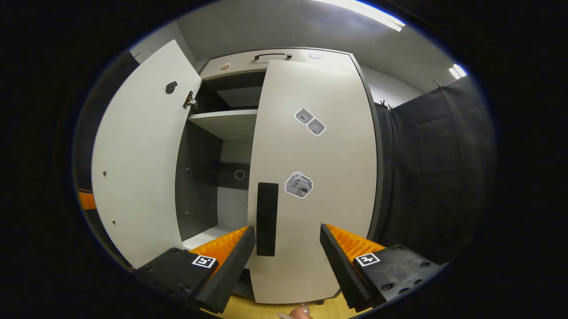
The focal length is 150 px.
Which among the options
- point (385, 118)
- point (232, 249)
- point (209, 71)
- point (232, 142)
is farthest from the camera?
point (385, 118)

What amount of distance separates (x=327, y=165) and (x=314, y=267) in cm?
24.0

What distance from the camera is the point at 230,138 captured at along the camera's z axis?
54.3 cm

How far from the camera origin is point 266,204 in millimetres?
207

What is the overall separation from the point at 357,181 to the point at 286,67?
0.333 m

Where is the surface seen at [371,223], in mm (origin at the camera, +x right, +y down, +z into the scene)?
(176, 140, 225)

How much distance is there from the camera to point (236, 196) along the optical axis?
1.785 feet

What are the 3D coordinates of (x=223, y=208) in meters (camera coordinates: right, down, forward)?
(-0.262, 0.219, 0.539)

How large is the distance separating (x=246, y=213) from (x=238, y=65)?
619 millimetres

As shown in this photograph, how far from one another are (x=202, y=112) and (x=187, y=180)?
0.834 ft

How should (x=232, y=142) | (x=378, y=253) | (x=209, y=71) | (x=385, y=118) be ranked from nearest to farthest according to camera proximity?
(x=378, y=253)
(x=209, y=71)
(x=232, y=142)
(x=385, y=118)

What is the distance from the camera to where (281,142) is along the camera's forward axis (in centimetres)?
24.5

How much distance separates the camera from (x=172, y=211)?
27.1cm

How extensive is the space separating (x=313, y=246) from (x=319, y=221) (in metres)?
0.059

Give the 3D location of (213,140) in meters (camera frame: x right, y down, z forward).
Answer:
(-0.280, -0.101, 0.499)

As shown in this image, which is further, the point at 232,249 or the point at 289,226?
the point at 289,226

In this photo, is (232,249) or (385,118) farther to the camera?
(385,118)

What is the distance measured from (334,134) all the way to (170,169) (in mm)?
395

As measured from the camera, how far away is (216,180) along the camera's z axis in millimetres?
538

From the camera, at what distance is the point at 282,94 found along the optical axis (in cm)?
25.8

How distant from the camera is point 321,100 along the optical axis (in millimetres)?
259

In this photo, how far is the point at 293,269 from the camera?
206mm

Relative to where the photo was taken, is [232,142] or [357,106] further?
[232,142]
